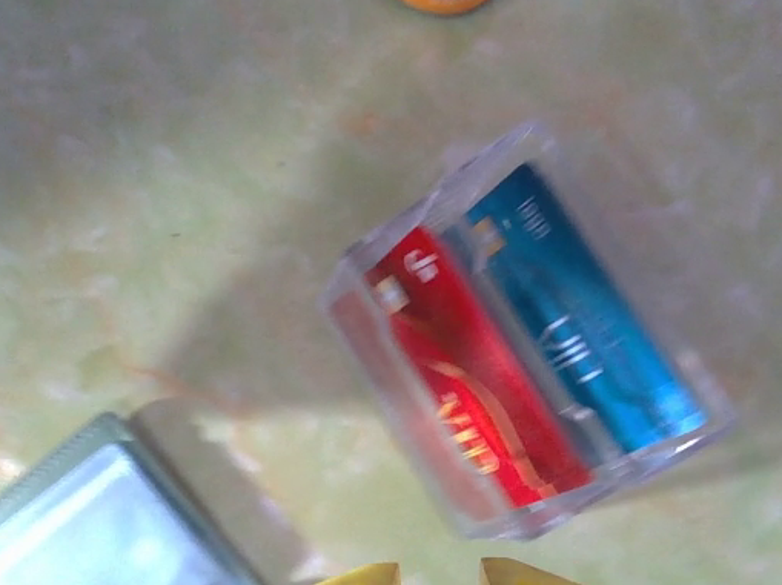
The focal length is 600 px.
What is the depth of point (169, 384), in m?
0.221
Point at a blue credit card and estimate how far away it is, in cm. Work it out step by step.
Position in the image: (543, 269)
Edges: (488, 195), (659, 441)
Size in the image = sqrt((659 - 488)^2 + (441 - 195)^2) = 300 px
Actual size: about 8.7 cm
Depth = focal length * actual size / size in the image = 600 * 8.7 / 300 = 17.4 cm
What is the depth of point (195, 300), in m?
0.223
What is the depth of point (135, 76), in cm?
22.7
